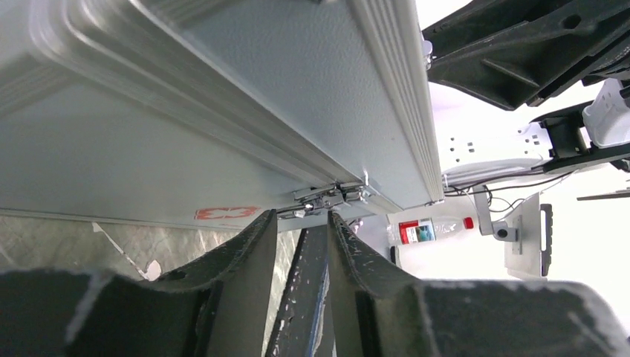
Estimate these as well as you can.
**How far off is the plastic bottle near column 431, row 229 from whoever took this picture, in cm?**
around 87.2 centimeters

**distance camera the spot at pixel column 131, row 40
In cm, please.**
around 5.0 centimeters

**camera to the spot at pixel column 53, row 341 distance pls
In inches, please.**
around 1.2 inches

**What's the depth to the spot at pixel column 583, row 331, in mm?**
around 30 millimeters

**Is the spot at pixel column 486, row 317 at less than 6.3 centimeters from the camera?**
yep

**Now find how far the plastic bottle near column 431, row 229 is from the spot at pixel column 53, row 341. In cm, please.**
around 91.7 centimeters

